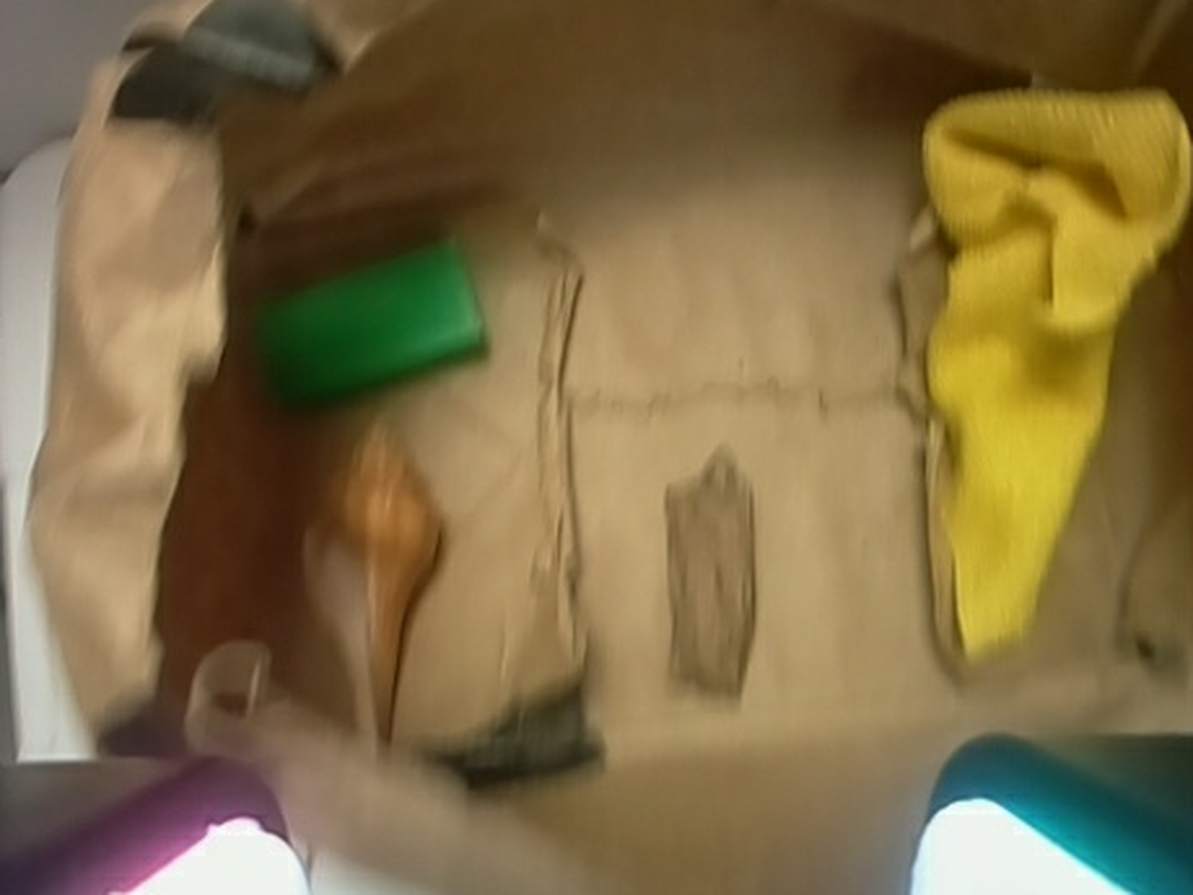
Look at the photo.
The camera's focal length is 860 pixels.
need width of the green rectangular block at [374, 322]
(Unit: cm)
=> That'd be about 3.5cm.
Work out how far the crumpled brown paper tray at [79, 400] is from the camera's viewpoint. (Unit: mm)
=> Maybe 144mm.
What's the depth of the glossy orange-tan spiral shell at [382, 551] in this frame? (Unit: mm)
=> 227mm from the camera.
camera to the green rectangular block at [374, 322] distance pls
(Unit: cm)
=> Maybe 24.2cm.
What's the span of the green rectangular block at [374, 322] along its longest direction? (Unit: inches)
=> I make the green rectangular block at [374, 322] about 2.5in.
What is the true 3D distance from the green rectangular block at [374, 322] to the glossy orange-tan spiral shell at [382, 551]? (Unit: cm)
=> approx 6.6cm
